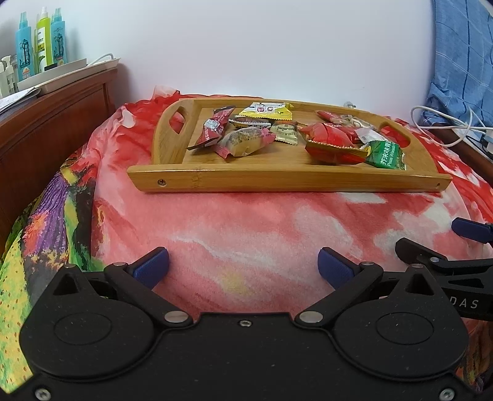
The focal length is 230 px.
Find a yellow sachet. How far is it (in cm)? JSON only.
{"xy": [266, 112], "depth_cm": 31.1}
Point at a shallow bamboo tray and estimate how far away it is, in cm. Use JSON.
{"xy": [277, 182], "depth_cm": 19.7}
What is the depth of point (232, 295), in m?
0.13
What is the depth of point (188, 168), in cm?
18.4
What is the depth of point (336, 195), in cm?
20.8
